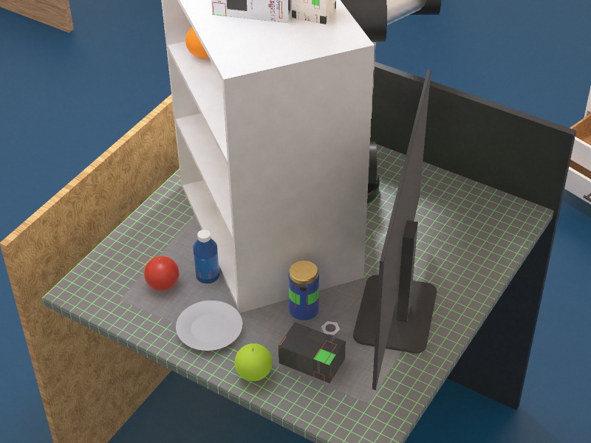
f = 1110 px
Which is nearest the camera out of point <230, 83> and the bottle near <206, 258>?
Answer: Point <230, 83>
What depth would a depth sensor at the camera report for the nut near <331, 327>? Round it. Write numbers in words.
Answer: Two hundred fifty-eight centimetres
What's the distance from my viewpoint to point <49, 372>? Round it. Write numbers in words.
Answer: Two hundred ninety-five centimetres
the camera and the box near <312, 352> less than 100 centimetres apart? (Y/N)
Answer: N
